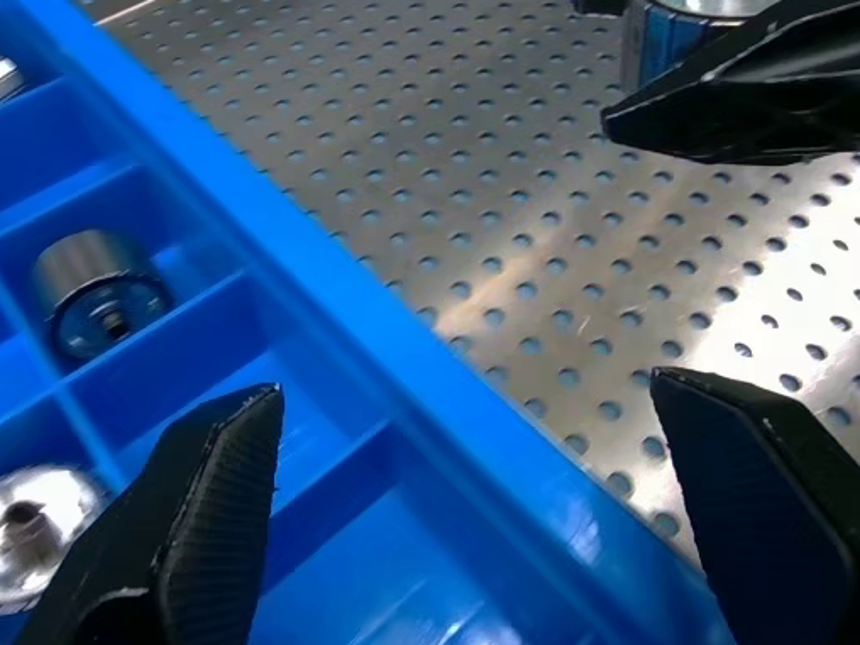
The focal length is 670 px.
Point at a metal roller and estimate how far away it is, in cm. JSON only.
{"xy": [104, 292], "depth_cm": 18.1}
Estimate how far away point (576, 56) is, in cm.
29.8
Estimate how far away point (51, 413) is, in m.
0.157
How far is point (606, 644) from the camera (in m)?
0.110
